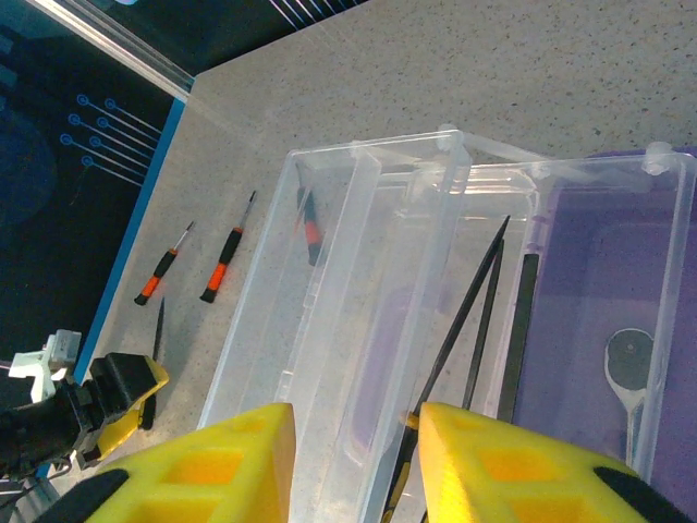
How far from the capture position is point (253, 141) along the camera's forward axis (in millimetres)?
565

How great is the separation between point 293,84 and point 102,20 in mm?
393

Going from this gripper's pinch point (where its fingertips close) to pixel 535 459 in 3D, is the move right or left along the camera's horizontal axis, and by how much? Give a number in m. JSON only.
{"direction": "right", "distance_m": 0.029}

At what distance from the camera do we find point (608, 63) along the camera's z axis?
0.975ft

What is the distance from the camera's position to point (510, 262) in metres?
0.222

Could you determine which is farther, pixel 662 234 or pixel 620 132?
pixel 620 132

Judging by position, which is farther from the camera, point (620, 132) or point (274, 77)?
point (274, 77)

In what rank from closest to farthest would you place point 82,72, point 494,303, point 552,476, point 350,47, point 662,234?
point 552,476
point 494,303
point 662,234
point 350,47
point 82,72

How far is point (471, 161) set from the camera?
0.209 meters

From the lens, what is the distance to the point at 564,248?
0.276 m

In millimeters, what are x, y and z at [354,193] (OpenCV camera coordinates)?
(2, -40, 236)

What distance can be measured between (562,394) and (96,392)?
40.5cm

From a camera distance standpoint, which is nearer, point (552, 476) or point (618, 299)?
point (552, 476)

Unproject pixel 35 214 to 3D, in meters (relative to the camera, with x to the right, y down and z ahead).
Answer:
(-0.495, -0.081, 0.663)

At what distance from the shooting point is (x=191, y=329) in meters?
0.518

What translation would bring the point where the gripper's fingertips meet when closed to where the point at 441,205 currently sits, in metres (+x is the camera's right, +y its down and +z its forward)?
(0.041, -0.063, 0.104)

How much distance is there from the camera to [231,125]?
0.620 metres

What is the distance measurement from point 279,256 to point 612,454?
8.61 inches

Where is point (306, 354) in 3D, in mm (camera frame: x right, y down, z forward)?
(-23, 46, 221)

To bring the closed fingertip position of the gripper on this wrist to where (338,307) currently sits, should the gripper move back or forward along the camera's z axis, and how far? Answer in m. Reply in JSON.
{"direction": "forward", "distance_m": 0.140}

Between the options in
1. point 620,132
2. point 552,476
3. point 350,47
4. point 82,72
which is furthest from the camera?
point 82,72

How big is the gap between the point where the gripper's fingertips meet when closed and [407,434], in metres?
0.130

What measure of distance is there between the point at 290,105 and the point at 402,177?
0.348 metres

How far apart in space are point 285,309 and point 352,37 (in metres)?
0.377

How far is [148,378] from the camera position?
1.405 ft

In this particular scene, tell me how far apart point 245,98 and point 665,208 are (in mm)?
545

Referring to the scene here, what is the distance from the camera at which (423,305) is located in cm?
18.9
